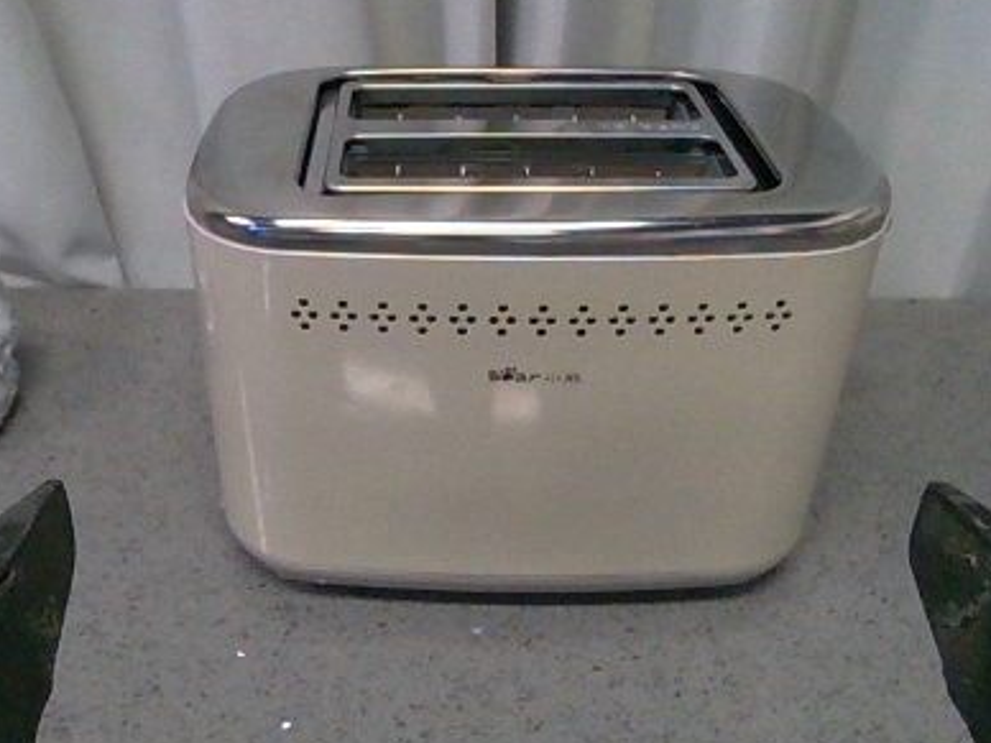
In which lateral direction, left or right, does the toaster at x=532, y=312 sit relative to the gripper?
right

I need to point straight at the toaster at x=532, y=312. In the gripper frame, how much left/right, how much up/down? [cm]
3.8 centimeters to the right, 10.9 centimeters down

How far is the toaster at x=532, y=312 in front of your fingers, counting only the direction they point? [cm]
about 21.1 centimeters

